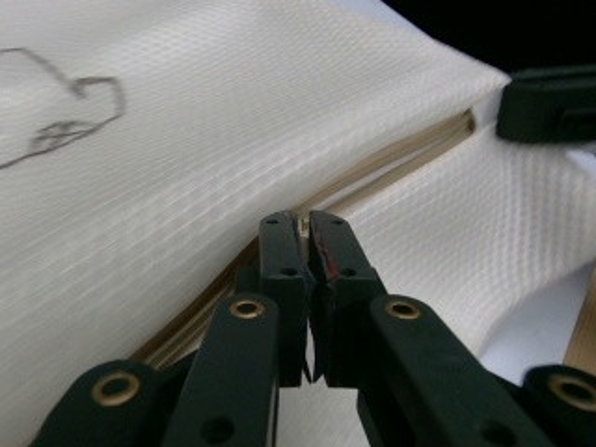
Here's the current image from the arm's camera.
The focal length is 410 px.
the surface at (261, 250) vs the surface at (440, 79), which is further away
surface at (440, 79)
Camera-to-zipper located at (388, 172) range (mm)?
147
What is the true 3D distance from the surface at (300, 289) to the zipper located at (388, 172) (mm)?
82
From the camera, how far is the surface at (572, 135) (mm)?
160
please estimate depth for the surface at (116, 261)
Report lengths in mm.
107
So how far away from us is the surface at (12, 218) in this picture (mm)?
137
